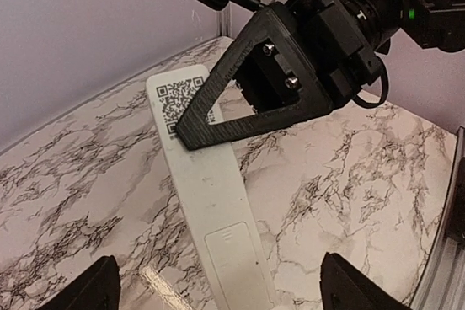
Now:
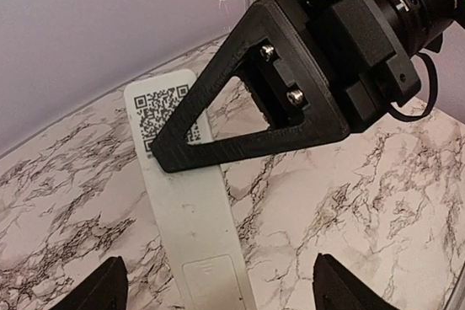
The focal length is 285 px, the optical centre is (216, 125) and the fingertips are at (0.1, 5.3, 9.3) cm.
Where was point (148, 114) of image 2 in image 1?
[169, 101]
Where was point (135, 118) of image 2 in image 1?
[157, 105]
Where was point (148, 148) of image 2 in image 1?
[171, 130]
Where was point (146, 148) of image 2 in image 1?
[168, 131]
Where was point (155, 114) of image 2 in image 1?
[175, 101]
